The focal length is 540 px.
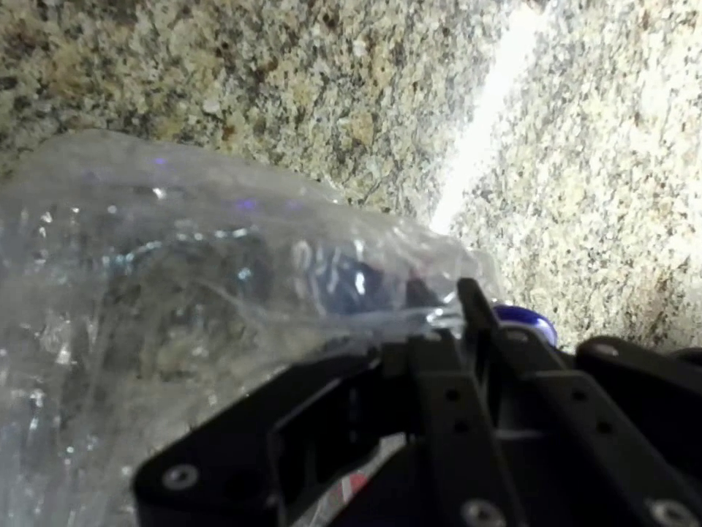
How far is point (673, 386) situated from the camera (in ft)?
0.348

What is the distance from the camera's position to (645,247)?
1.785 feet

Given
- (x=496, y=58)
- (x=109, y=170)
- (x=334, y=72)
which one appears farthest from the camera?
(x=496, y=58)

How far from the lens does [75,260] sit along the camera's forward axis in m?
0.272

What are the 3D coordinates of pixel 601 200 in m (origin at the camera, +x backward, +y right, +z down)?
(-0.498, 0.233, -0.059)

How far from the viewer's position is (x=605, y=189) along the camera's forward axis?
0.498m

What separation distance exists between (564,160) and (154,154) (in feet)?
1.116

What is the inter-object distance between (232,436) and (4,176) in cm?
25.0

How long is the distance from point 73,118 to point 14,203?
53 millimetres

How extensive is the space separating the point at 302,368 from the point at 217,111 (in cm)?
24.2

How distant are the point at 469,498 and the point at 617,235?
51.3cm

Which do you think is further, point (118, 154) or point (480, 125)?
point (480, 125)

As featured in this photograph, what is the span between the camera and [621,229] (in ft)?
1.706

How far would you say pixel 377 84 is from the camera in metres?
0.364

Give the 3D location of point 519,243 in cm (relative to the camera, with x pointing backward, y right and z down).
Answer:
(-45.9, 14.4, -1.7)

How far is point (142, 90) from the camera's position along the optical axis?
29.6 cm

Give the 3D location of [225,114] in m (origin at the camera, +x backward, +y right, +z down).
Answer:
(-0.320, -0.075, -0.089)

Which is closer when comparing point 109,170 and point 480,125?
point 109,170

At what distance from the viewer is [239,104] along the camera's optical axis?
0.323 meters

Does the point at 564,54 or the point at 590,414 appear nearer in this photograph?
the point at 590,414

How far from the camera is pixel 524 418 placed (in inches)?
4.31

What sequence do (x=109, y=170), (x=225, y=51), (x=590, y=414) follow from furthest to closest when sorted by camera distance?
1. (x=225, y=51)
2. (x=109, y=170)
3. (x=590, y=414)

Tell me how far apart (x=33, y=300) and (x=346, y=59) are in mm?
232
